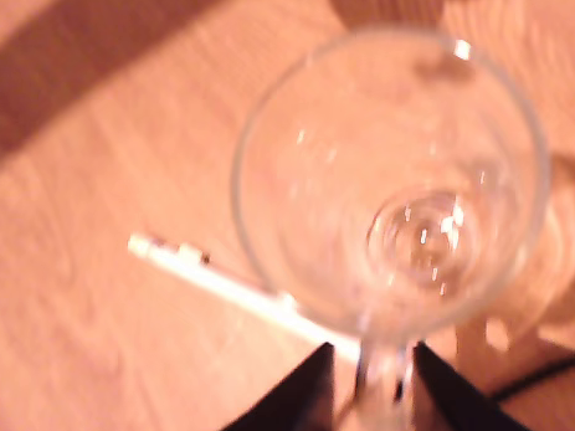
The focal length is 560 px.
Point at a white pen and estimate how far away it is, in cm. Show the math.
Location: (184, 262)
Endpoints: (132, 236), (359, 346)
Apparent size = √((359 - 132)² + (346 - 236)²) = 252 px
Physical size ≈ 10.9 cm
Distance from the camera = focal length × physical size / apparent size = 560 × 10.9 / 252 = 24.2 cm
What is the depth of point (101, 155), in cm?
25.4
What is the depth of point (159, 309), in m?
0.236
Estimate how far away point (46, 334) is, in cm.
24.5
